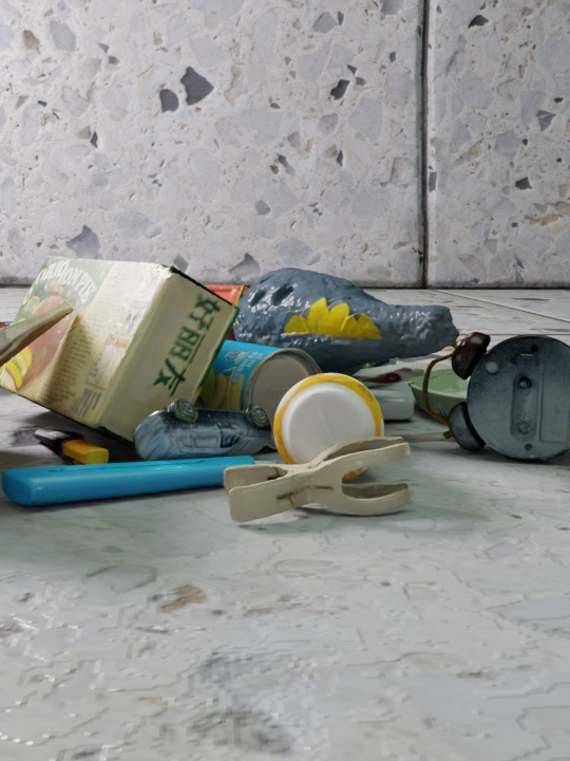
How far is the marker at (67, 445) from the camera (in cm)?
63.2
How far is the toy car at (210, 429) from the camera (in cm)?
59.4
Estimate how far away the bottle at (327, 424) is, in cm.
58.5
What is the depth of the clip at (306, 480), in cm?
51.0
